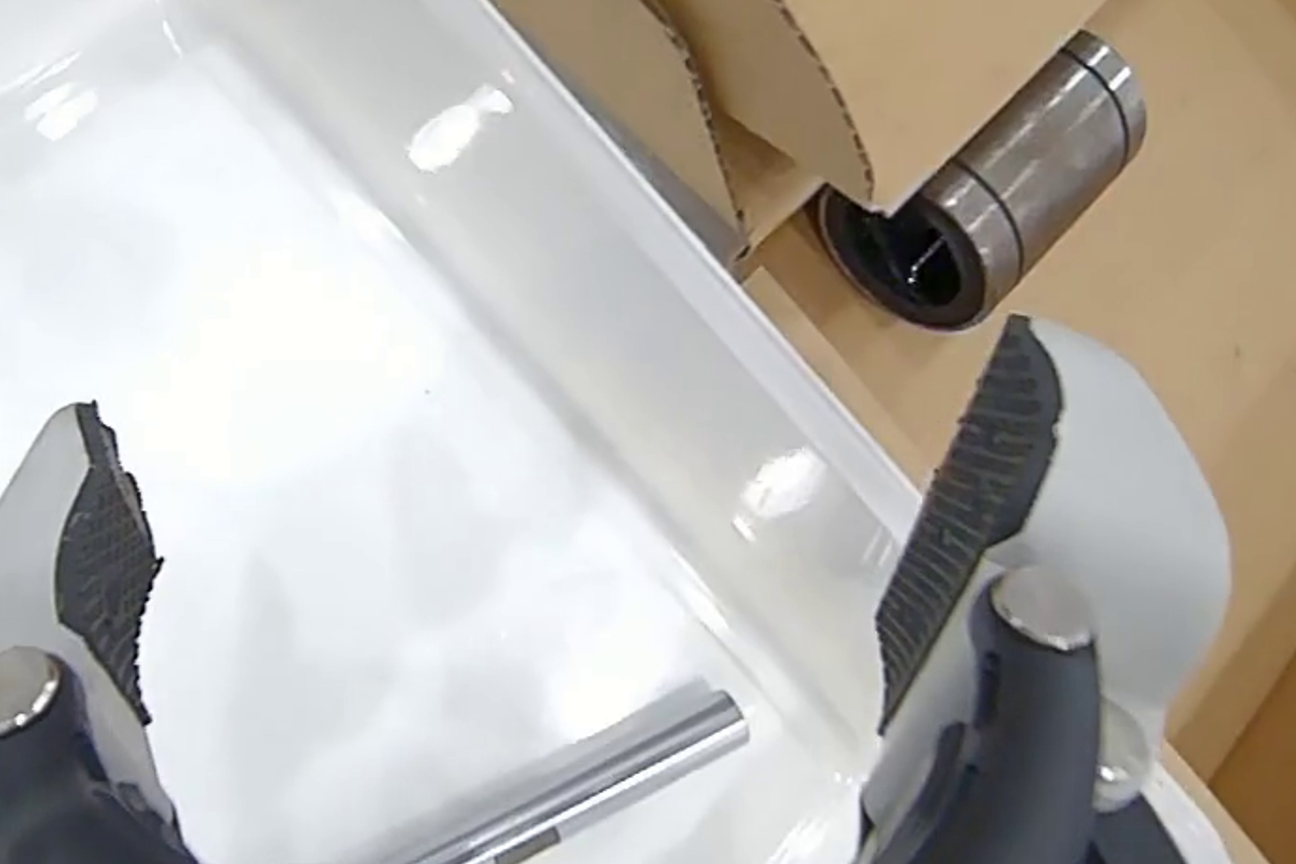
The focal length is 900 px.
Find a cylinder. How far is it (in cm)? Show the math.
Pixel: (1009, 194)
Opposite edges: (856, 284), (1143, 105)
Apparent size = √((1143 − 856)² + (284 − 105)²) = 338 px
Real size ≈ 8.8 cm
Depth = focal length × real size / apparent size = 900 × 8.8 / 338 = 23.4 cm
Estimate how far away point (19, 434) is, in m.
0.201
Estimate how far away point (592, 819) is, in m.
0.214
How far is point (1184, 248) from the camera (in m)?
0.280
